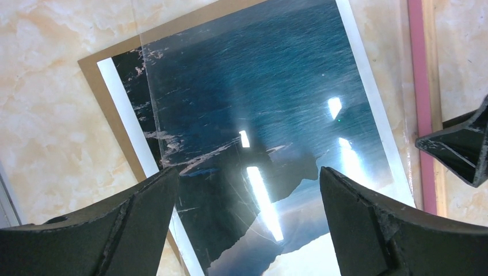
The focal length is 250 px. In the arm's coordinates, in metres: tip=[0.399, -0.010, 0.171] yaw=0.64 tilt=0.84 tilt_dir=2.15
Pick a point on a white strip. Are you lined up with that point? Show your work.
White strip: pixel (106, 64)
Spot straight below the gripper: (240, 150)
Gap right in the picture ≈ -0.150 m
Gap up in the picture ≈ 0.098 m
Picture right, in the arm's axes = (cos(yaw), sin(yaw)) = (cos(0.64), sin(0.64)) = (0.802, 0.597)
Picture up, in the arm's axes = (-sin(yaw), cos(yaw)) = (-0.597, 0.802)
Move = gap right × picture right + gap up × picture up = -0.150 × (0.802, 0.597) + 0.098 × (-0.597, 0.802) = (-0.179, -0.011) m
New position = tip + move = (0.399, -0.010) + (-0.179, -0.011) = (0.220, -0.021) m
Length of the move = √((-0.179)² + (-0.011)²) = 0.179 m
Lined up (within 0.02 m)? 0.179 ≥ 0.02, so no
